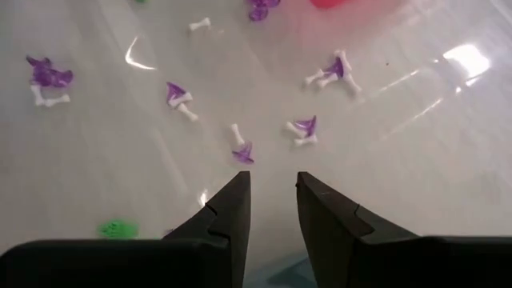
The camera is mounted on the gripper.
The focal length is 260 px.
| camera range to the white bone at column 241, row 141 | 10.8in. |
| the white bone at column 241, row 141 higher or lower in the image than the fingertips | Higher. |
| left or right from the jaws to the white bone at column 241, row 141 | Left. |
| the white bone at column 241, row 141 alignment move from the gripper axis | 1.0in left / 1.6in down. |
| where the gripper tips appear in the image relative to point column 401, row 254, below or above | Above. |
